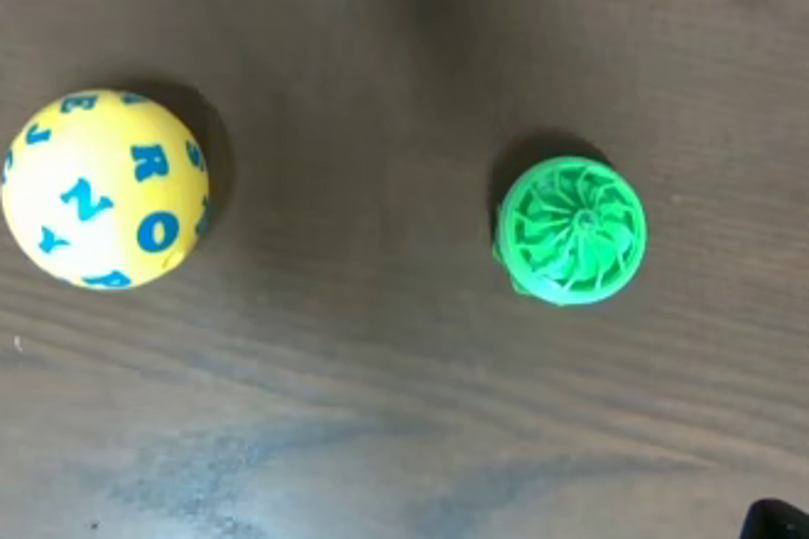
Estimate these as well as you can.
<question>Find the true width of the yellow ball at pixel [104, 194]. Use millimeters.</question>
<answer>63 millimeters</answer>
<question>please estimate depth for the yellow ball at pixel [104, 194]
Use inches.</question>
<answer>9.3 inches</answer>
